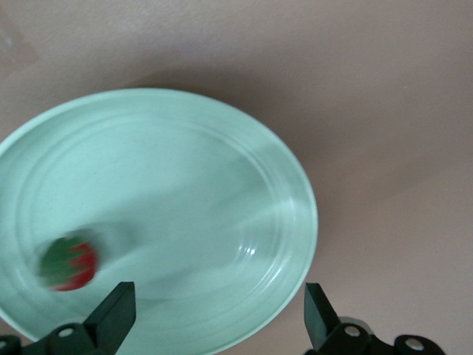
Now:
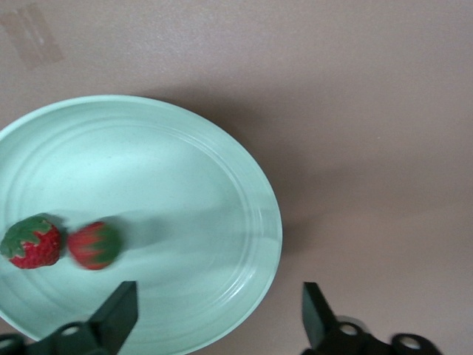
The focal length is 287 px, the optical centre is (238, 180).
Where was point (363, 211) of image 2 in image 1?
[396, 171]
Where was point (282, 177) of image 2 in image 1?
[306, 150]
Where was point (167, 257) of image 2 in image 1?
[196, 254]
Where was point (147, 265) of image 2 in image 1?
[177, 265]
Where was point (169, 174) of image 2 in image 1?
[184, 168]
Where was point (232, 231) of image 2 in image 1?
[261, 217]
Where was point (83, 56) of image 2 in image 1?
[62, 51]
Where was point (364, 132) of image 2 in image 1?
[391, 83]
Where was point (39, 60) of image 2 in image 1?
[12, 65]
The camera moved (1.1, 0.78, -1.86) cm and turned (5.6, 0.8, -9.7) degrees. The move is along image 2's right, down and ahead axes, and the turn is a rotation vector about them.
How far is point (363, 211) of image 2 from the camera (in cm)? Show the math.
In image 1: (396, 171)
Lens distortion: small
With the camera's turn undone = (396, 171) rotated by (-5.6, -0.8, 9.7) degrees = (389, 225)
Disparity in x = 389 - 363 = 26 px
Pixels from centre = 389 - 238 = 151 px
Depth = (focal length · move right - pixels from centre · move ahead) / disparity = (287 · 1.1 - 151 · (-1.86)) / 26 = (315.7 - (-280.86)) / 26 = 596.56 / 26 = 22.9 cm
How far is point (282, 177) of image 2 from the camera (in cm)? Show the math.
In image 1: (306, 150)
Lens distortion: small
With the camera's turn undone = (306, 150) rotated by (-5.6, -0.8, 9.7) degrees = (303, 190)
Disparity in x = 303 - 282 = 21 px
Pixels from centre = 303 - 238 = 65 px
Depth = (focal length · move right - pixels from centre · move ahead) / disparity = (287 · 1.1 - 65 · (-1.86)) / 21 = (315.7 - (-120.9)) / 21 = 436.6 / 21 = 20.8 cm
